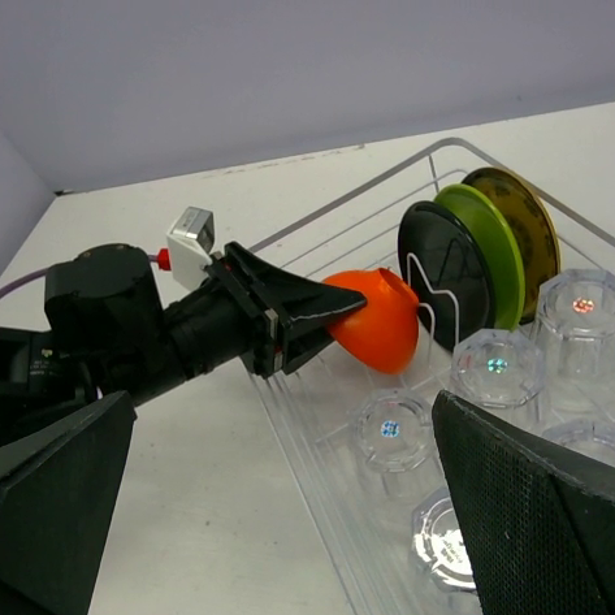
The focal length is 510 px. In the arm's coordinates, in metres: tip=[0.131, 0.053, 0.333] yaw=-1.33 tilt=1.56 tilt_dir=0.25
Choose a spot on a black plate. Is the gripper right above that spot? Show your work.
Black plate: at (433, 234)
Spot straight below the gripper: (413, 564)
Gap right in the image: about 0.060 m
Gap up in the image: about 0.267 m
Image right, in the arm's axes = (cos(yaw), sin(yaw)) = (cos(-1.33), sin(-1.33)) = (0.238, -0.971)
Image up, in the arm's axes = (-sin(yaw), cos(yaw)) = (0.971, 0.238)
Move = gap right * image right + gap up * image up = 0.060 * (0.238, -0.971) + 0.267 * (0.971, 0.238) = (0.274, 0.005) m
New position = tip + move = (0.131, 0.053) + (0.274, 0.005) = (0.405, 0.058) m
Distance to move = sqrt(0.274^2 + 0.005^2) = 0.274 m
Lined up (within 0.02 m)? 0.274 >= 0.02, so no
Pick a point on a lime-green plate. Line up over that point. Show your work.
Lime-green plate: at (488, 226)
Spot straight below the gripper: (413, 564)
Gap right in the image: about 0.102 m
Gap up in the image: about 0.241 m
Image right, in the arm's axes = (cos(yaw), sin(yaw)) = (cos(-1.33), sin(-1.33)) = (0.238, -0.971)
Image up, in the arm's axes = (-sin(yaw), cos(yaw)) = (0.971, 0.238)
Move = gap right * image right + gap up * image up = 0.102 * (0.238, -0.971) + 0.241 * (0.971, 0.238) = (0.258, -0.042) m
New position = tip + move = (0.131, 0.053) + (0.258, -0.042) = (0.389, 0.011) m
Distance to move = sqrt(0.258^2 + (-0.042)^2) = 0.261 m
Lined up to begin with (within 0.02 m)? 0.261 >= 0.02, so no
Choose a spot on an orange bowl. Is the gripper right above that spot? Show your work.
Orange bowl: at (379, 334)
Spot straight below the gripper: (413, 564)
Gap right in the image: about -0.002 m
Gap up in the image: about 0.182 m
Image right, in the arm's axes = (cos(yaw), sin(yaw)) = (cos(-1.33), sin(-1.33)) = (0.238, -0.971)
Image up, in the arm's axes = (-sin(yaw), cos(yaw)) = (0.971, 0.238)
Move = gap right * image right + gap up * image up = -0.002 * (0.238, -0.971) + 0.182 * (0.971, 0.238) = (0.176, 0.045) m
New position = tip + move = (0.131, 0.053) + (0.176, 0.045) = (0.307, 0.098) m
Distance to move = sqrt(0.176^2 + 0.045^2) = 0.182 m
Lined up (within 0.02 m)? 0.182 >= 0.02, so no
